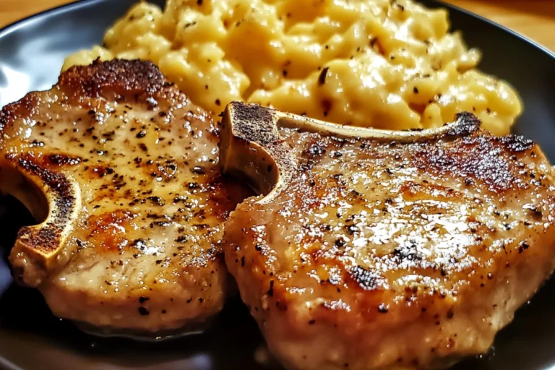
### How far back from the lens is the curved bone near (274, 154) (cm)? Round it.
33 cm

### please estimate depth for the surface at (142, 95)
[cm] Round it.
38 cm

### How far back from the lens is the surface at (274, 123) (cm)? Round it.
34 cm

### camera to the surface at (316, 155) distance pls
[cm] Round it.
34 cm

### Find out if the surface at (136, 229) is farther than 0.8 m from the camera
no

